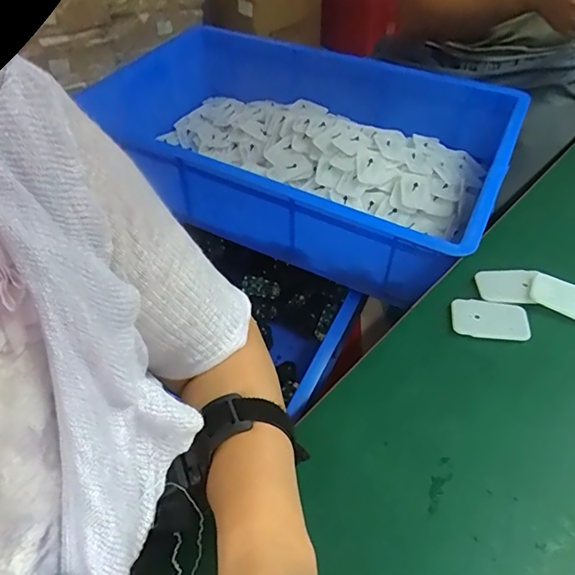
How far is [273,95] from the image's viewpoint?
0.89 meters

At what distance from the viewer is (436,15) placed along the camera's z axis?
863 mm

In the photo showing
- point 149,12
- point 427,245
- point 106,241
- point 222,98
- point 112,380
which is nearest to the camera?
point 112,380

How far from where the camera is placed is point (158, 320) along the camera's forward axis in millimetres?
278

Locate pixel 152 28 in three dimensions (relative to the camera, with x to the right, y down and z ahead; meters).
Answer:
(-0.473, -0.907, 1.625)

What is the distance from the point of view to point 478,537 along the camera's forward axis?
0.32 m

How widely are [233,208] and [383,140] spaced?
256 millimetres

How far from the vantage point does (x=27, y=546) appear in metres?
0.18

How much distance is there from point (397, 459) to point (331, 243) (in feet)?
1.02

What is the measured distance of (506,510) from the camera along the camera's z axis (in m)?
0.33

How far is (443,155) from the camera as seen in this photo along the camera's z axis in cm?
72.9

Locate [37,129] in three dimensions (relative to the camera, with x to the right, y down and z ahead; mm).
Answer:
(-108, -68, 201)

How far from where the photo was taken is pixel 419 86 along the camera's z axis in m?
0.73

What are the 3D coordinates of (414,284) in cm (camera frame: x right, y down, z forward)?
(16.0, -0.4, 58.5)

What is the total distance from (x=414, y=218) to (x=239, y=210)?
0.827 ft

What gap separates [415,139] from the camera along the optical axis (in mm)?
749

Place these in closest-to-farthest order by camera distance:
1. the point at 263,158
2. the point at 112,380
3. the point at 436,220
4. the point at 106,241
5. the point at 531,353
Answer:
the point at 112,380, the point at 106,241, the point at 531,353, the point at 436,220, the point at 263,158

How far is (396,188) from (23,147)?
0.56 meters

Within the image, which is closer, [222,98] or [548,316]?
[548,316]

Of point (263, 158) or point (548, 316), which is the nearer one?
point (548, 316)

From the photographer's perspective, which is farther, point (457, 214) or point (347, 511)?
point (457, 214)

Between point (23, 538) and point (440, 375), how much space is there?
341mm

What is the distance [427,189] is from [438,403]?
0.38 metres
